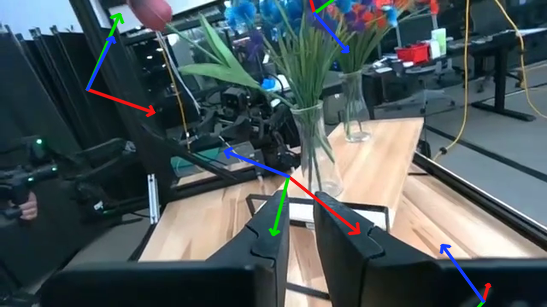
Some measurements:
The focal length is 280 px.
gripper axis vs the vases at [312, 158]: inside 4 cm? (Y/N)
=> N
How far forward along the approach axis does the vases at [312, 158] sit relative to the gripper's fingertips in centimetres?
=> Looks like 27.6 cm.
